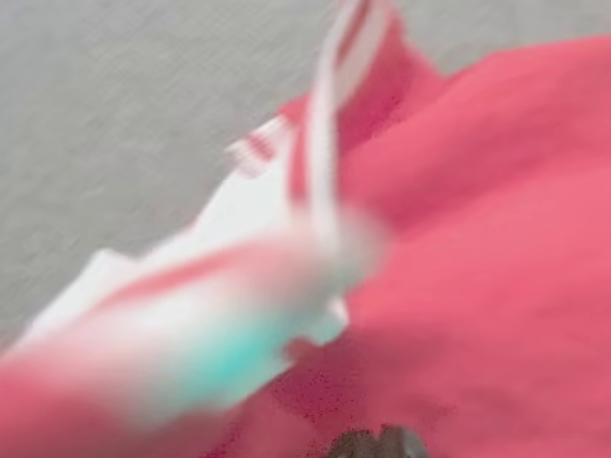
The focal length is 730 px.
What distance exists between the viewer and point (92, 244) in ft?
0.671

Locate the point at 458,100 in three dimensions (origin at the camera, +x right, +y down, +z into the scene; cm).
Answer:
(3.0, -2.5, 15.1)

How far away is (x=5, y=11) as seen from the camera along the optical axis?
1.171 feet

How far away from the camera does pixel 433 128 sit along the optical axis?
0.148m

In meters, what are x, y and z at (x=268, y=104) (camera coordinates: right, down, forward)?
(-0.010, -0.034, 0.223)

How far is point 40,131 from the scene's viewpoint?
259 millimetres

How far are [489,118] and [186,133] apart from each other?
106 millimetres

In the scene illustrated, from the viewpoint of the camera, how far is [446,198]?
0.466ft

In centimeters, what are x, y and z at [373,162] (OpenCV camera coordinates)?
(1.3, -1.2, 14.8)

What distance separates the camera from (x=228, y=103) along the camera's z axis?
0.231 meters

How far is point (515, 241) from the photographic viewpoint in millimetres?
125

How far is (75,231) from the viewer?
0.212 meters

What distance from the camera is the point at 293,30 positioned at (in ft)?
0.824
